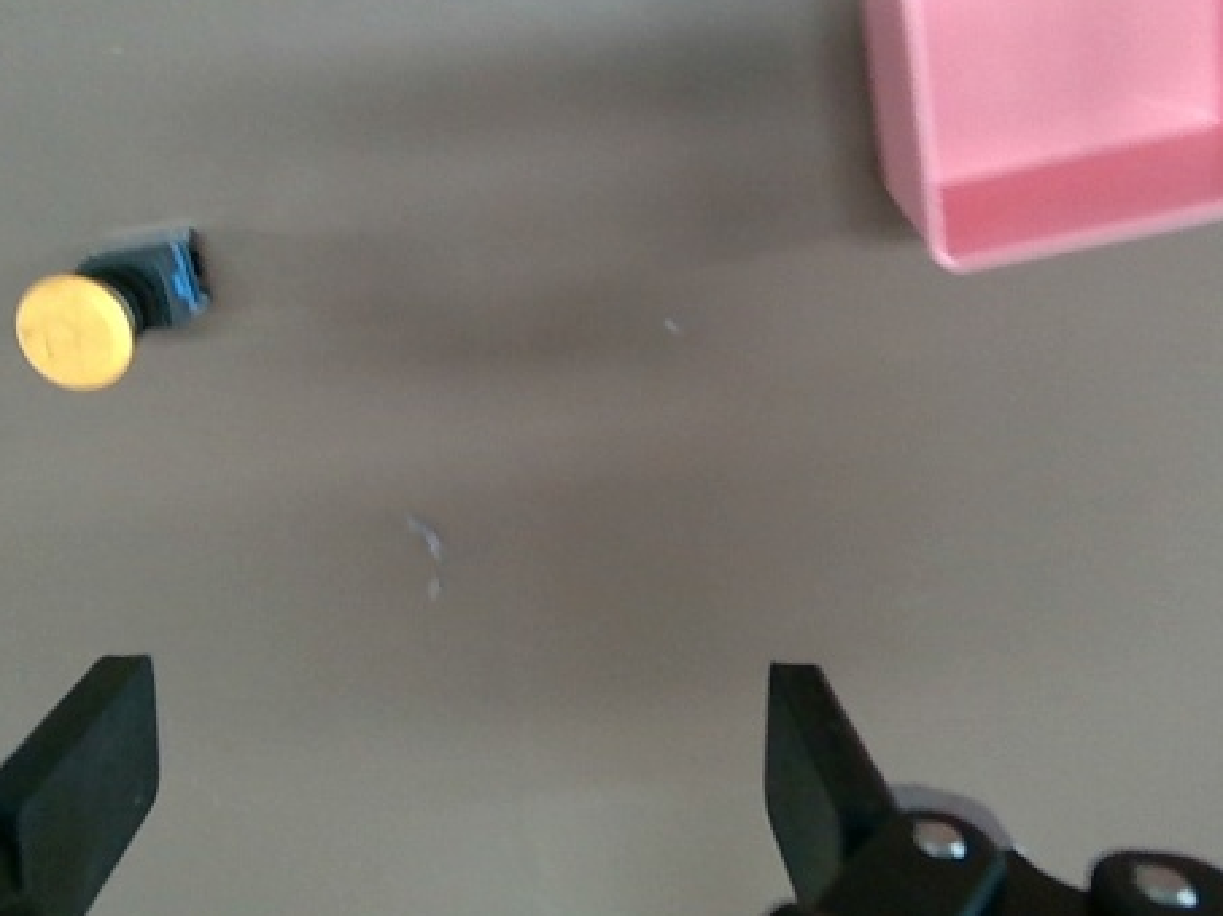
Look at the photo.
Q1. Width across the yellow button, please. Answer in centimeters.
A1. 3.8

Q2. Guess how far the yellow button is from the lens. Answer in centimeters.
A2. 33.9

